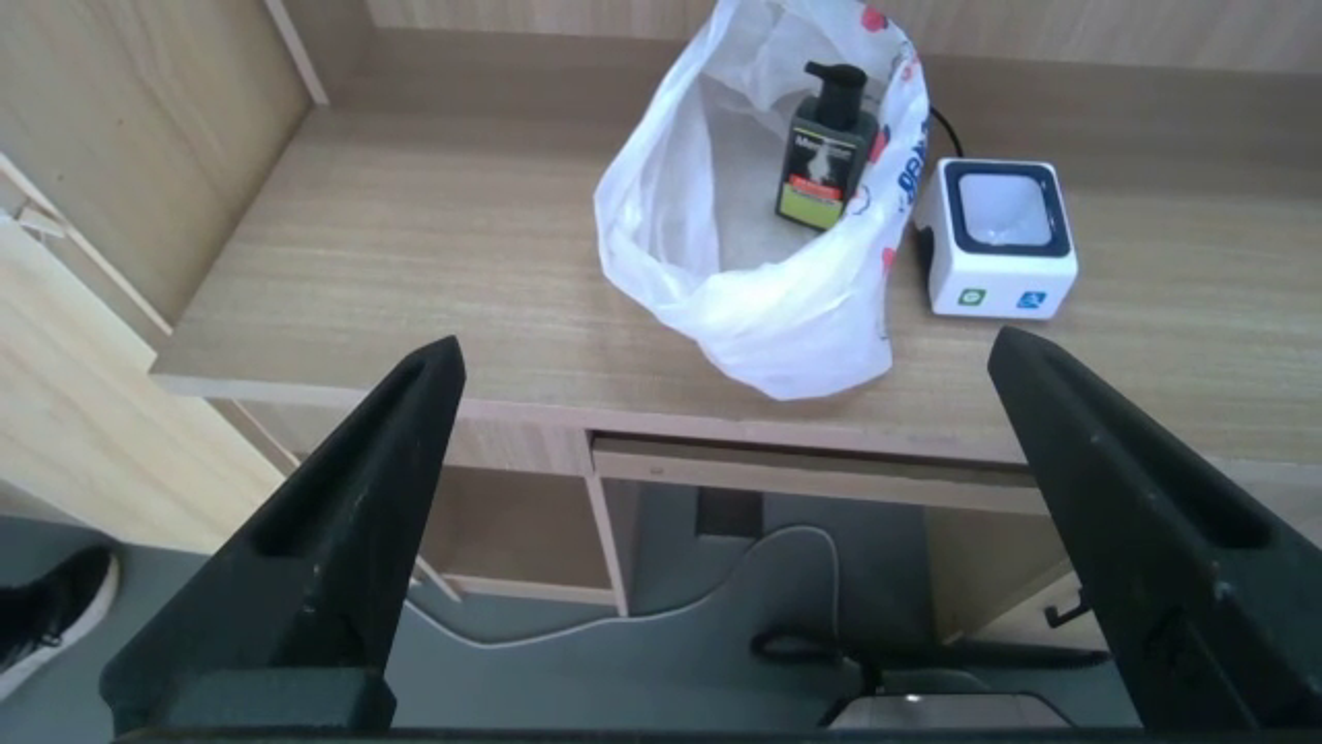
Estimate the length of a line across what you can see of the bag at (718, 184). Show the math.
Actual size ≈ 22.0 cm
Edge pixels: (610, 167), (908, 214)
Apparent size = √((908 - 610)² + (214 - 167)²) = 302 px
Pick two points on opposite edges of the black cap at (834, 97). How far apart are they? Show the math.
Actual size ≈ 4.1 cm
Edge pixels: (833, 126), (837, 65)
Apparent size = √((837 - 833)² + (126 - 65)²) = 61 px
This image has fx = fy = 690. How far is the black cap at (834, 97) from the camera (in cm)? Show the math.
Depth = focal length × actual size / apparent size = 690 × 4.1 / 61 = 46.4 cm
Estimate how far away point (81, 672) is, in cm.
108.4
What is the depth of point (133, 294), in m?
0.520
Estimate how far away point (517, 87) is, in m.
0.696
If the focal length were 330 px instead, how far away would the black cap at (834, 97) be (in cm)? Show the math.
Depth = focal length × actual size / apparent size = 330 × 4.1 / 61 = 22.2 cm
